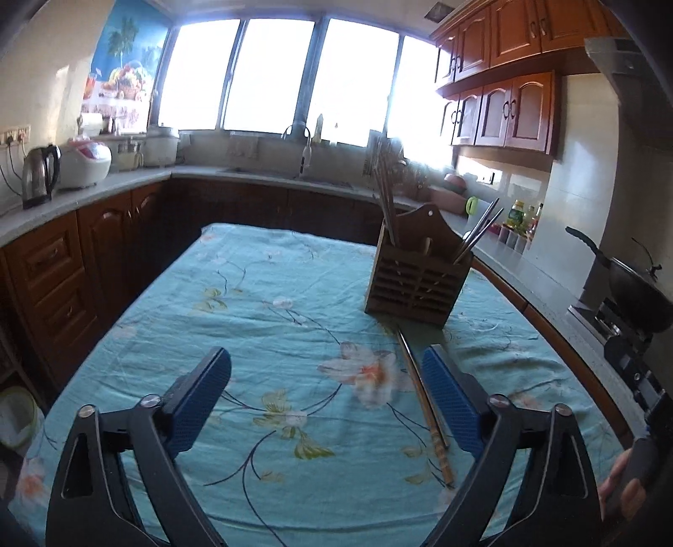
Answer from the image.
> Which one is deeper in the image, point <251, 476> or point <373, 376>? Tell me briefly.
Probably point <373, 376>.
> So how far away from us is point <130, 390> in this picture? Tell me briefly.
The camera is 18.7 cm from point <130, 390>.
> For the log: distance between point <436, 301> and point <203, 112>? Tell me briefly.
Roughly 200.2 cm in a straight line.
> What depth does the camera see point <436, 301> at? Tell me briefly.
Roughly 38.4 cm.
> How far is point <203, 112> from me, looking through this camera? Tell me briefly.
It's about 150.8 cm away.
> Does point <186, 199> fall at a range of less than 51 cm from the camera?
nope
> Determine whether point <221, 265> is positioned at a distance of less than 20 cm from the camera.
nope
